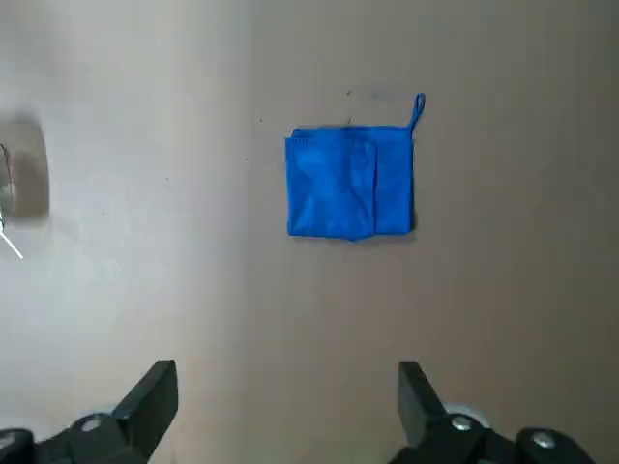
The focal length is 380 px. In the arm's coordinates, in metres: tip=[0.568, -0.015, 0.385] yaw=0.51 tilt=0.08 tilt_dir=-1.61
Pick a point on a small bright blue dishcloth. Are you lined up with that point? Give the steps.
Small bright blue dishcloth: at (349, 173)
Going straight down, the gripper lands at: (316, 225)
Error right in the image ~ 0.045 m
Error up in the image ~ 0.070 m
Image right, in the arm's axes = (cos(yaw), sin(yaw)) = (cos(0.51), sin(0.51)) = (0.873, 0.488)
Image up, in the arm's axes = (-sin(yaw), cos(yaw)) = (-0.488, 0.873)
Move = error right * image right + error up * image up = 0.045 * (0.873, 0.488) + 0.070 * (-0.488, 0.873) = (0.005, 0.083) m
Target = tip + move = (0.568, -0.015) + (0.005, 0.083) = (0.573, 0.068) m
Length of the move = sqrt(0.005**2 + 0.083**2) = 0.083 m
Lined up (within 0.02 m)? 0.083 >= 0.02, so no
